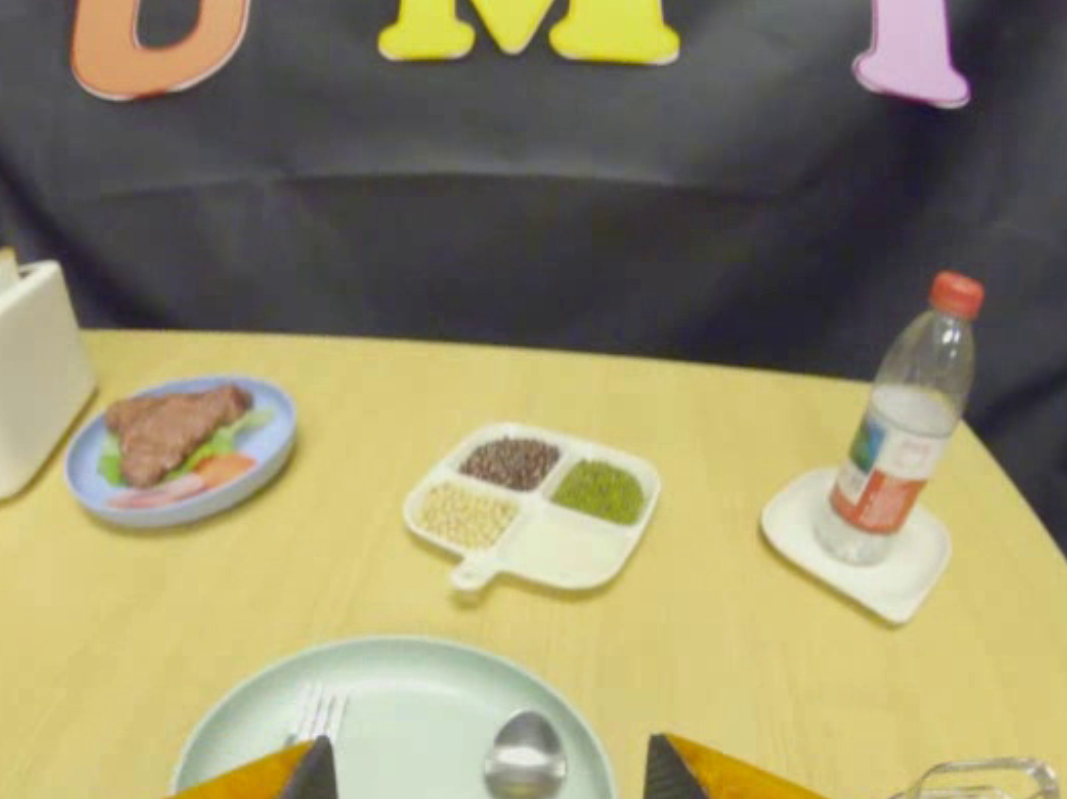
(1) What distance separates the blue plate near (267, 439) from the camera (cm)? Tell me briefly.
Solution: Roughly 49.8 centimetres from the viewpoint.
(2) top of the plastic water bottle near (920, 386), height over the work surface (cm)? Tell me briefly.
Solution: It reaches 22.2 centimetres.
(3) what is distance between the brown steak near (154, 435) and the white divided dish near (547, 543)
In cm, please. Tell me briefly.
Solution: About 31.4 centimetres, straight-line.
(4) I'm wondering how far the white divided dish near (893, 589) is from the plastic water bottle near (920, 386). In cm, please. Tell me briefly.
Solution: Best guess: 15.8 centimetres.
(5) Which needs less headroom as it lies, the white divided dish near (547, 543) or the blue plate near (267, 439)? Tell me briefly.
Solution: The white divided dish is less tall.
